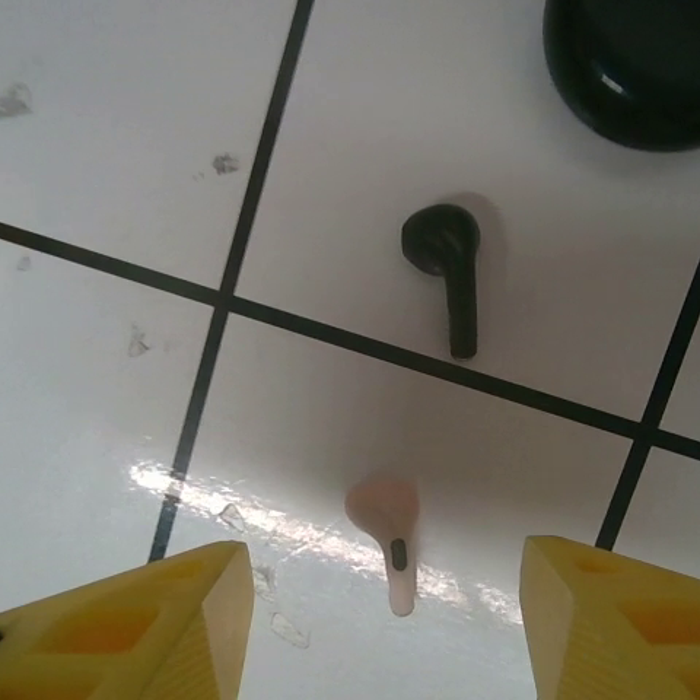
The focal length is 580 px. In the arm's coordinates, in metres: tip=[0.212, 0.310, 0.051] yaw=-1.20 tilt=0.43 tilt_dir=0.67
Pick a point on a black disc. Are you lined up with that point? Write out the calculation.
Black disc: pixel (678, 57)
Where the gripper would land: (408, 496)
Offset right in the image ≈ 0.053 m
Offset up in the image ≈ 0.086 m
Image right, in the arm's axes = (cos(yaw), sin(yaw)) = (cos(-1.20), sin(-1.20)) = (0.362, -0.932)
Image up, in the arm's axes = (-sin(yaw), cos(yaw)) = (0.932, 0.362)
Move = offset right * image right + offset up * image up = 0.053 * (0.362, -0.932) + 0.086 * (0.932, 0.362) = (0.099, -0.018) m
New position = tip + move = (0.212, 0.310) + (0.099, -0.018) = (0.311, 0.292) m
Length of the move = sqrt(0.099^2 + (-0.018)^2) = 0.101 m
Lined up (within 0.02 m)? 0.101 >= 0.02, so no
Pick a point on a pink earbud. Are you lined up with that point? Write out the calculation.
Pink earbud: pixel (390, 535)
Where the gripper would land: (408, 496)
Offset right in the image ≈ -0.004 m
Offset up in the image ≈ -0.008 m
Image right, in the arm's axes = (cos(yaw), sin(yaw)) = (cos(-1.20), sin(-1.20)) = (0.362, -0.932)
Image up, in the arm's axes = (-sin(yaw), cos(yaw)) = (0.932, 0.362)
Move = offset right * image right + offset up * image up = -0.004 * (0.362, -0.932) + (-0.008) * (0.932, 0.362) = (-0.009, 0.001) m
New position = tip + move = (0.212, 0.310) + (-0.009, 0.001) = (0.203, 0.311) m
Length of the move = sqrt((-0.009)^2 + 0.001^2) = 0.009 m
Lined up (within 0.02 m)? 0.009 < 0.02, so yes
